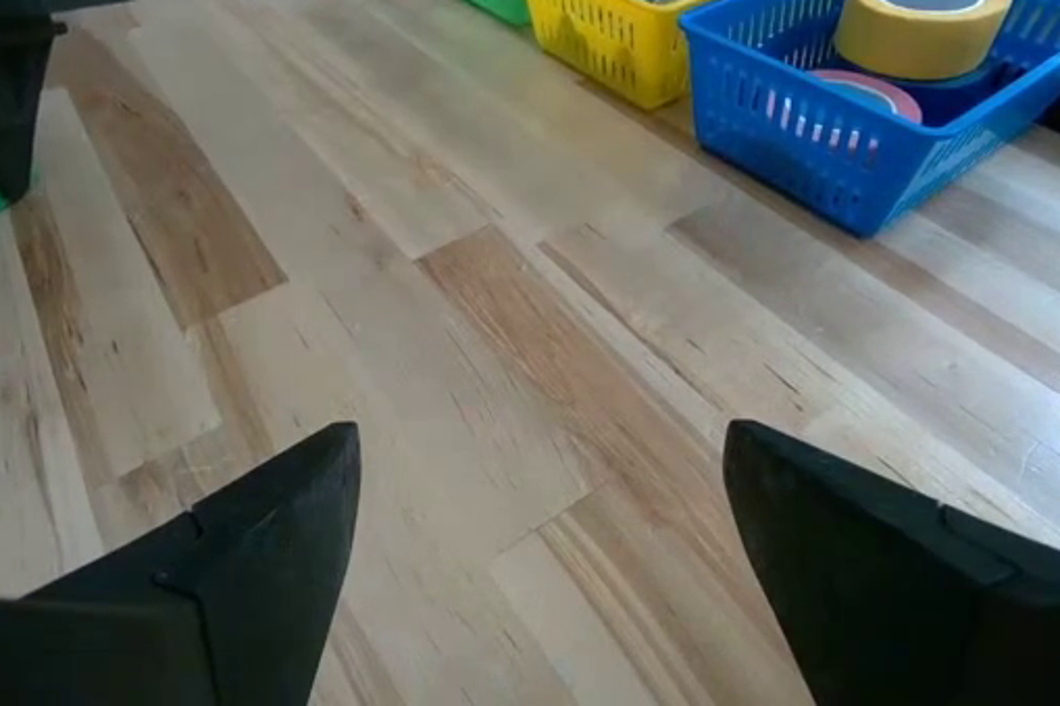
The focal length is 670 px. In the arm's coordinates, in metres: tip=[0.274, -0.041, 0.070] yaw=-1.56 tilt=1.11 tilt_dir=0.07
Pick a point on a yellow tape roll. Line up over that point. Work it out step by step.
Yellow tape roll: at (923, 11)
Going straight down, the gripper lands at: (565, 626)
Gap right in the image ≈ 0.159 m
Gap up in the image ≈ 0.216 m
Image right, in the arm's axes = (cos(yaw), sin(yaw)) = (cos(-1.56), sin(-1.56)) = (0.011, -1.000)
Image up, in the arm's axes = (-sin(yaw), cos(yaw)) = (1.000, 0.011)
Move = gap right × image right + gap up × image up = 0.159 × (0.011, -1.000) + 0.216 × (1.000, 0.011) = (0.218, -0.157) m
New position = tip + move = (0.274, -0.041) + (0.218, -0.157) = (0.492, -0.198) m
Length of the move = √(0.218² + (-0.157)²) = 0.269 m
Lined up before moving (within 0.02 m)? 0.269 ≥ 0.02, so no
